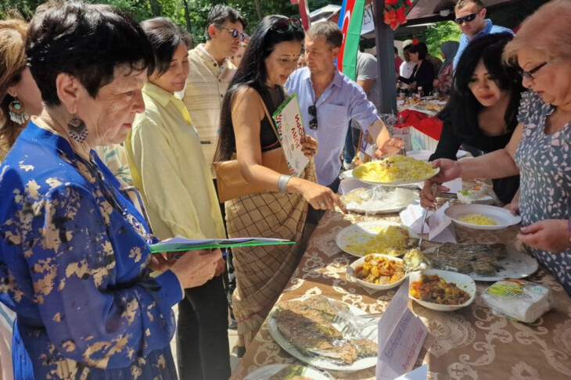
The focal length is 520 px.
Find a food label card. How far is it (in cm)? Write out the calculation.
Location: (291, 134)
Edge pixels: (287, 98), (297, 176)
Size in the image = √((297 − 287)² + (176 − 98)²) = 79 px
True size ≈ 28.1 cm
Depth = focal length × true size ÷ size in the image = 520 × 28.1 ÷ 79 = 185.0 cm
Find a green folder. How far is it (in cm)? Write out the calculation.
Location: (212, 244)
Edge pixels: (151, 245), (295, 242)
Size in the image = √((295 − 151)² + (245 − 242)²) = 144 px
True size ≈ 30.6 cm
Depth = focal length × true size ÷ size in the image = 520 × 30.6 ÷ 144 = 110.5 cm
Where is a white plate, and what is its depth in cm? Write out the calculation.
Location: (509, 266)
Edge pixels: (423, 251), (538, 265)
Size in the image = √((538 − 423)² + (265 − 251)²) = 116 px
True size ≈ 33.6 cm
Depth = focal length × true size ÷ size in the image = 520 × 33.6 ÷ 116 = 150.6 cm
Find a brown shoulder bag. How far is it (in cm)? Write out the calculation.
Location: (234, 173)
Edge pixels: (218, 195), (278, 140)
Size in the image = √((278 − 218)² + (195 − 140)²) = 81 px
True size ≈ 29.6 cm
Depth = focal length × true size ÷ size in the image = 520 × 29.6 ÷ 81 = 190.0 cm
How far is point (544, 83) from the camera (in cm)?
151.7
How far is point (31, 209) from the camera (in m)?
0.995
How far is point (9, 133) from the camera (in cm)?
148.1
